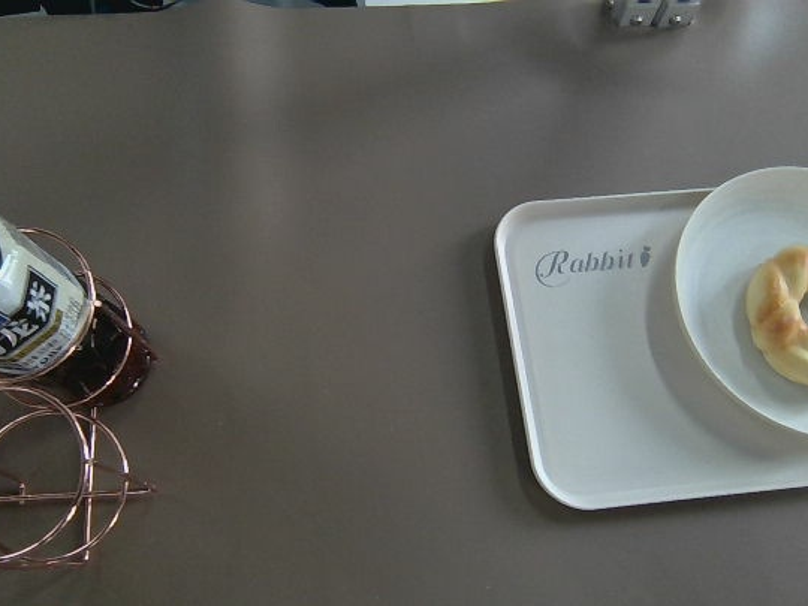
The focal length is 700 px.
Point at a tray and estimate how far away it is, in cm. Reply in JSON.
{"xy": [627, 422], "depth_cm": 47.0}
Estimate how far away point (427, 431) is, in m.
0.465
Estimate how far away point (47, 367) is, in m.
0.355
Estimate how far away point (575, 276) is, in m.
0.500
